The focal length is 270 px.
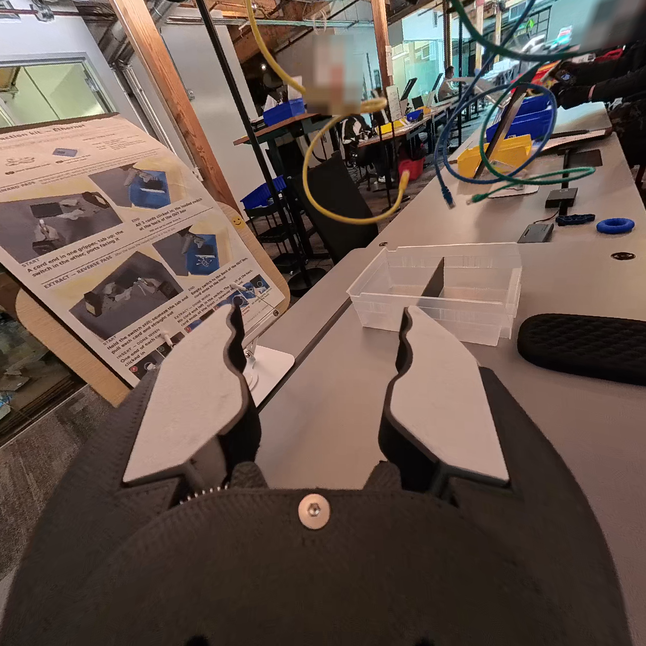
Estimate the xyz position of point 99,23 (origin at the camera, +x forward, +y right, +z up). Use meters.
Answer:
(3.013, -2.489, 3.327)

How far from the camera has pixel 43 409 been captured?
2.094 metres

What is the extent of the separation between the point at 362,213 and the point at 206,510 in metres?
1.412

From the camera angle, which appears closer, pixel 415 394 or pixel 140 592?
pixel 140 592

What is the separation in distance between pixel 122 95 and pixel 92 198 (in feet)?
13.984

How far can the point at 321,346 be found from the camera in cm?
61.4

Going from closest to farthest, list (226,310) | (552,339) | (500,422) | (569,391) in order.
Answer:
(500,422)
(226,310)
(569,391)
(552,339)

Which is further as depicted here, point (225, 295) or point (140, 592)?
point (225, 295)

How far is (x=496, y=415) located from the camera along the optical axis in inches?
2.83

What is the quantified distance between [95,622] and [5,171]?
20.80 inches

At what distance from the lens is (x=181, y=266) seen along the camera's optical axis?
42.6 cm

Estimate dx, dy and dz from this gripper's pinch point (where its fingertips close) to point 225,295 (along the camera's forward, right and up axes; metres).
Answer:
(0.322, -0.167, 0.038)

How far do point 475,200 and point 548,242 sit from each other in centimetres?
45.2

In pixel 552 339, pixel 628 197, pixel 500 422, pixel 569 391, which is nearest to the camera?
pixel 500 422

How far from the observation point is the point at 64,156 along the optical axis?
1.253ft

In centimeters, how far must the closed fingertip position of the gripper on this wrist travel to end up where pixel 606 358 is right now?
46.9

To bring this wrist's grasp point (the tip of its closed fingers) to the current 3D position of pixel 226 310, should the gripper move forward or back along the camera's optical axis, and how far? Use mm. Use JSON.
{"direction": "back", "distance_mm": 26}

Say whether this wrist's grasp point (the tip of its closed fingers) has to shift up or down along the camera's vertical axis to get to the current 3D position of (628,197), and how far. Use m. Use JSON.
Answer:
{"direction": "up", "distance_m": 0.362}

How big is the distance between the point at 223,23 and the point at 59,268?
6.446 meters

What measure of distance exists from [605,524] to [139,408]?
42.1 cm

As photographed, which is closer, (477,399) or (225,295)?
(477,399)

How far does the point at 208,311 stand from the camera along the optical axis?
0.443 m

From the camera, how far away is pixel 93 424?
1809 mm

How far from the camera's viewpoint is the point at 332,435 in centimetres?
42.9

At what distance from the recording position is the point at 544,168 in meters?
1.187

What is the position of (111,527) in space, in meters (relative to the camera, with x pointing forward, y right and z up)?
(0.051, -0.040, -0.039)

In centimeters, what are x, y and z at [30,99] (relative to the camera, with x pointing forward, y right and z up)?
(344.9, -371.9, 284.5)
